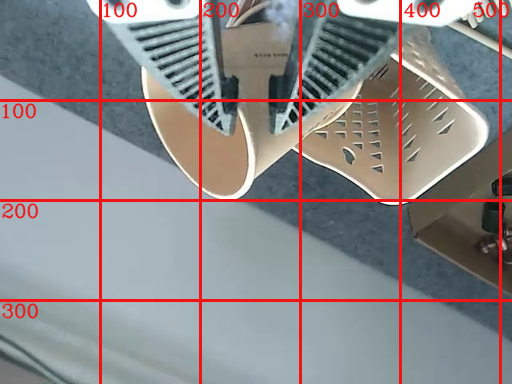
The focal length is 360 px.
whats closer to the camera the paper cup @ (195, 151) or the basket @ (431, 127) the paper cup
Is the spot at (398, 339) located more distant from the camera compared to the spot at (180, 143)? yep
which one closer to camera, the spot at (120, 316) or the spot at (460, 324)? the spot at (120, 316)
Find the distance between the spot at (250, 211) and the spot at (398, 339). 25.1 centimetres
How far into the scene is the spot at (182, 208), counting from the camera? 43.5 centimetres
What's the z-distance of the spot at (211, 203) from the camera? 46.0 centimetres
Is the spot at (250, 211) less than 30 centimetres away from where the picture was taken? nope
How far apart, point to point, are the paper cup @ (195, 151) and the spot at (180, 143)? 0.8 centimetres
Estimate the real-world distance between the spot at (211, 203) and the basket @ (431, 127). 28.3 centimetres
